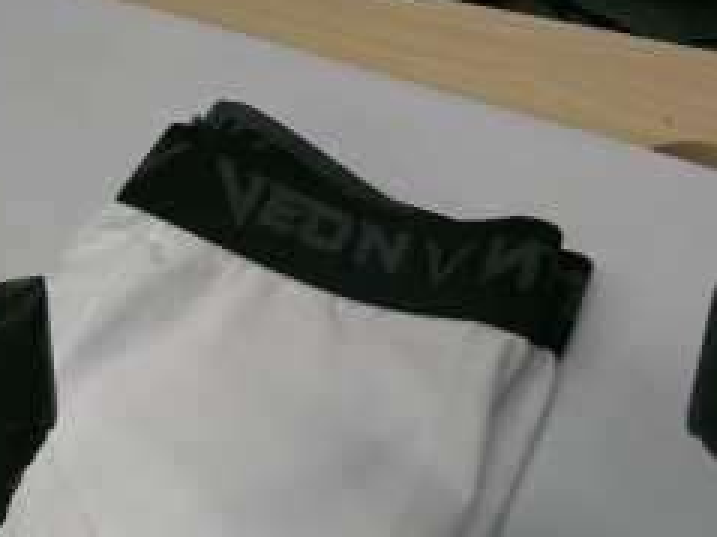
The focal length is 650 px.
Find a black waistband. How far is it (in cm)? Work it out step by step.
Position in the image: (232, 178)
Endpoints: (154, 147), (563, 305)
Span in the image = √((563 - 154)² + (305 - 147)²) = 438 px
Actual span ≈ 14.6 cm
Depth = focal length · actual span / span in the image = 650 · 14.6 / 438 = 21.7 cm
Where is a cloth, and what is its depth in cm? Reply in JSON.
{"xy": [304, 373], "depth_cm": 20.3}
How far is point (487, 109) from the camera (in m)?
0.274
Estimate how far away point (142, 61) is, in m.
0.367
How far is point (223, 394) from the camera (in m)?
0.207
